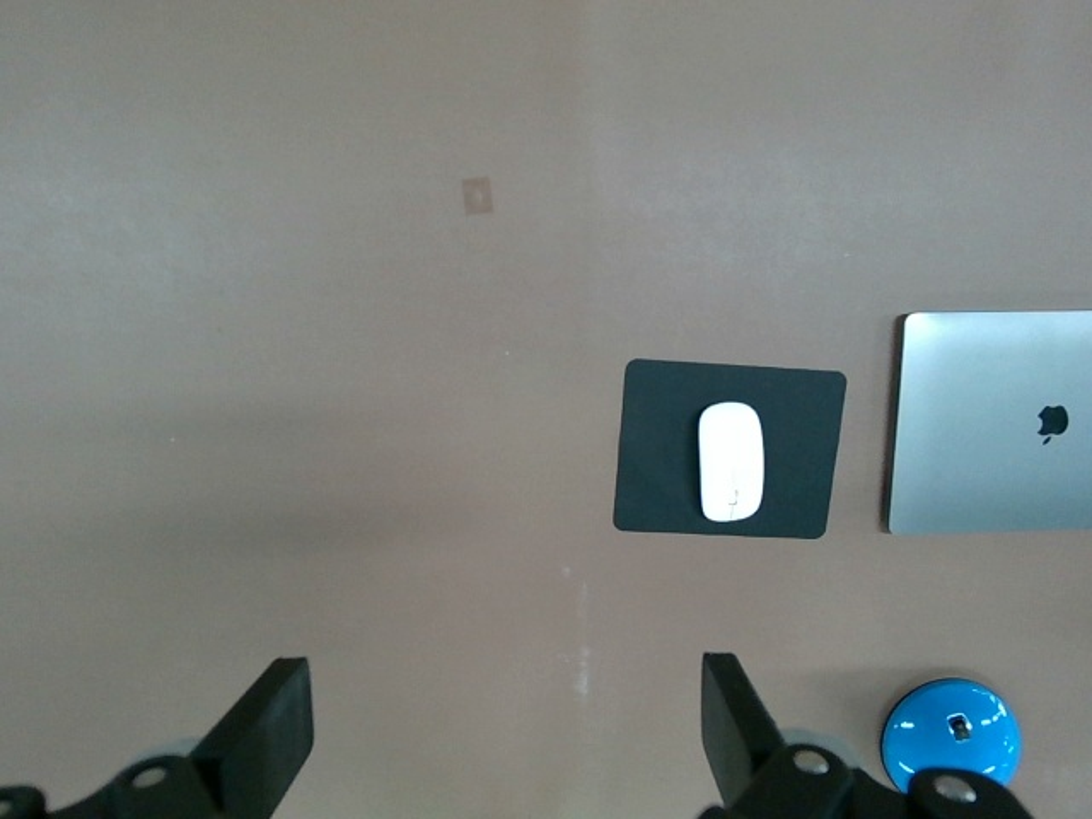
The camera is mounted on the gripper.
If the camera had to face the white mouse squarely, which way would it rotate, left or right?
Right
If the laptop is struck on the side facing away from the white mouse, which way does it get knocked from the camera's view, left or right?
Left
